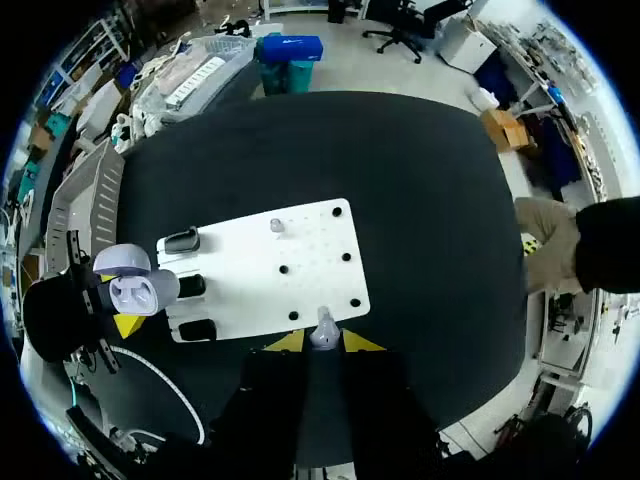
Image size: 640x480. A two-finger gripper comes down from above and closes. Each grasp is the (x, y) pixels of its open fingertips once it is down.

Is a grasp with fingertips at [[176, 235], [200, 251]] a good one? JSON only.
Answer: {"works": false, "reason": "too_narrow"}

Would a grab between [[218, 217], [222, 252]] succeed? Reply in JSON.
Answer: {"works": false, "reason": "misses"}

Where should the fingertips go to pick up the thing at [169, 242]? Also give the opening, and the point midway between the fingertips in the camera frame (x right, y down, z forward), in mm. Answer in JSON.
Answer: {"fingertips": [[186, 225], [189, 261]], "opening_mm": 51, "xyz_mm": [-190, -11, 249]}

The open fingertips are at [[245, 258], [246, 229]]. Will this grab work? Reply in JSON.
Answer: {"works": false, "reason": "misses"}

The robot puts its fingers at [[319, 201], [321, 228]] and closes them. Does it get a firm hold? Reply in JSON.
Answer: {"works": false, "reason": "misses"}

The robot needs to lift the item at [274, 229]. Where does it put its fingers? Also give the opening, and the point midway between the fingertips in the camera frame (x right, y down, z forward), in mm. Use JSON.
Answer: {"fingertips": [[267, 238], [290, 221]], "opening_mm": 36, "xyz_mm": [-57, -27, 260]}

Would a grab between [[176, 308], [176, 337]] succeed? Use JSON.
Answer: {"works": false, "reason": "misses"}

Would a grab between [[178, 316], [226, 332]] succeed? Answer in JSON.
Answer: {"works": true}

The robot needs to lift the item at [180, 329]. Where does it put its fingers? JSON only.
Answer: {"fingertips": [[196, 311], [204, 345]]}

